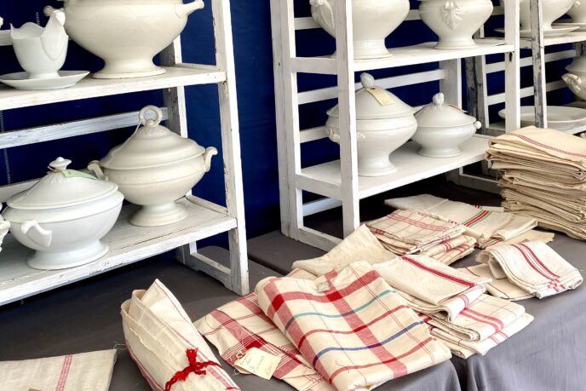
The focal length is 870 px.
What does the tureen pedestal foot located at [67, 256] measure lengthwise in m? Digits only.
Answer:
0.16
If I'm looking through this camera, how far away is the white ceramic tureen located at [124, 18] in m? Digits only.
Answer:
1.70
